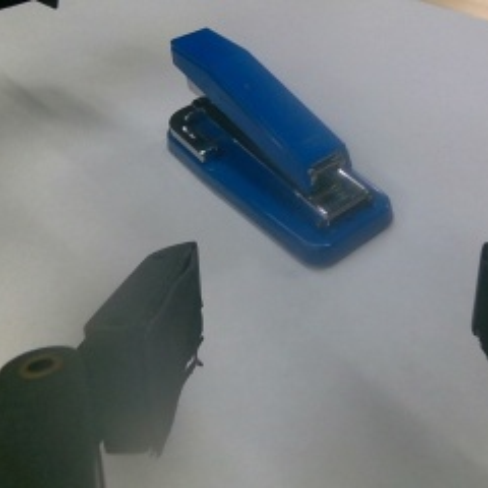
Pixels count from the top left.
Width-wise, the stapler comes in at 5.7 cm.
